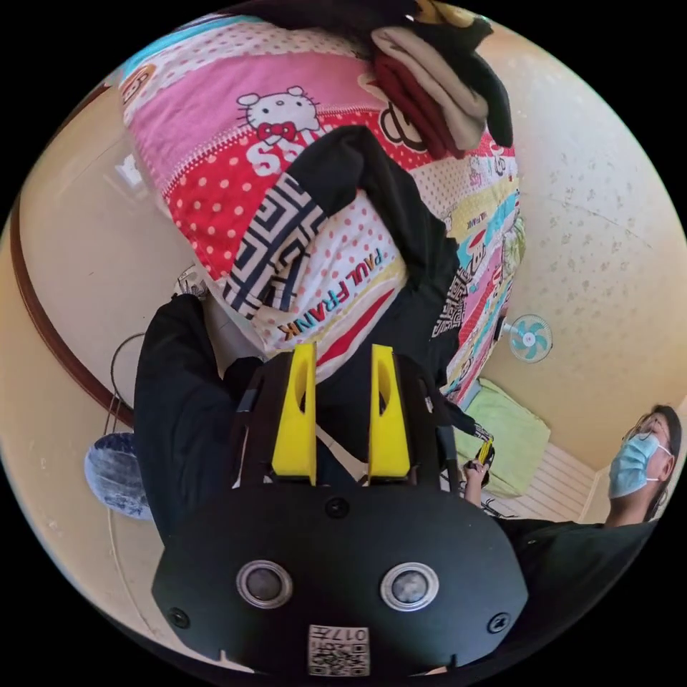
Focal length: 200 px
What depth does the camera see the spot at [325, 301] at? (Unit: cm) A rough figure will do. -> approx. 32 centimeters
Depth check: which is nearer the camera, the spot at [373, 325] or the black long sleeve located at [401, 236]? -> the black long sleeve located at [401, 236]
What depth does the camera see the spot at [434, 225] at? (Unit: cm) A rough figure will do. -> approx. 39 centimeters
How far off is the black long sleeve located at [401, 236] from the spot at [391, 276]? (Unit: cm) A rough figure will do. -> approx. 9 centimeters
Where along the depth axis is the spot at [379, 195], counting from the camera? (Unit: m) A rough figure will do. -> approx. 0.27 meters
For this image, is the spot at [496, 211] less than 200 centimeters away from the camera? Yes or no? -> yes
